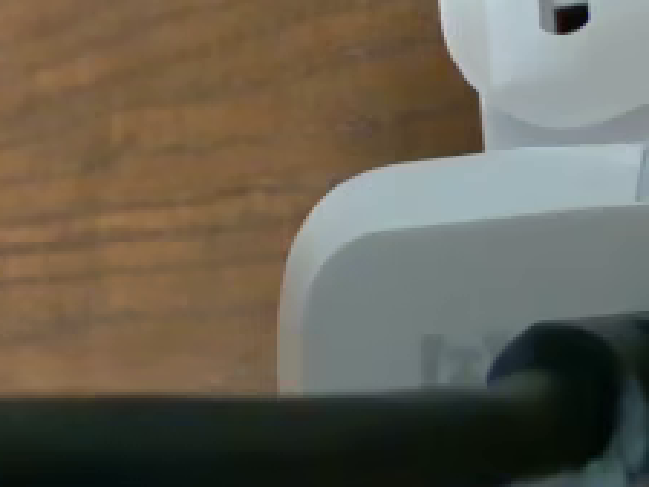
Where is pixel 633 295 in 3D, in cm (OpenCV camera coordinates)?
(2.5, 0.4, 7.4)

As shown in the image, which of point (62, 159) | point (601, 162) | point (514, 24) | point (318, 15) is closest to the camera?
point (601, 162)

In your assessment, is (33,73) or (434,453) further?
(33,73)

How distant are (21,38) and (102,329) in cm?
6.0

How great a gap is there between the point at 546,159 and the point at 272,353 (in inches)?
3.45

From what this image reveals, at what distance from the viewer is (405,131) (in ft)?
0.493

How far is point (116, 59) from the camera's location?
0.179 m

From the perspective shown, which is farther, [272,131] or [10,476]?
[272,131]

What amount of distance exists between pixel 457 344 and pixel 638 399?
40mm

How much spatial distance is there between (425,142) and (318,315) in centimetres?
6.6

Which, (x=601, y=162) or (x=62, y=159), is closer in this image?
(x=601, y=162)

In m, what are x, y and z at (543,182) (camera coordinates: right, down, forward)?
(0.019, -0.005, 0.081)

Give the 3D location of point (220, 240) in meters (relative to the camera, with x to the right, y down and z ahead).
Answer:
(-0.017, -0.001, 0.167)

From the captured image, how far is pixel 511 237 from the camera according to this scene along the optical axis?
0.080 metres

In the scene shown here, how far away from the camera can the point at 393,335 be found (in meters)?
0.085

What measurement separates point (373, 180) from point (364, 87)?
6.5 centimetres

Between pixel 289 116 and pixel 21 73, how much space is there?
61mm

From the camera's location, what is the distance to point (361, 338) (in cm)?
8.7

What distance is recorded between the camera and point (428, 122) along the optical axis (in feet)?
0.488

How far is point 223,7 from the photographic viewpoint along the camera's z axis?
0.168 metres

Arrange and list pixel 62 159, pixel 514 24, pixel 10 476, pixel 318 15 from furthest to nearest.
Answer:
pixel 62 159, pixel 318 15, pixel 514 24, pixel 10 476

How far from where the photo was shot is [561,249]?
78mm

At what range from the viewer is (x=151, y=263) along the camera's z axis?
174 mm
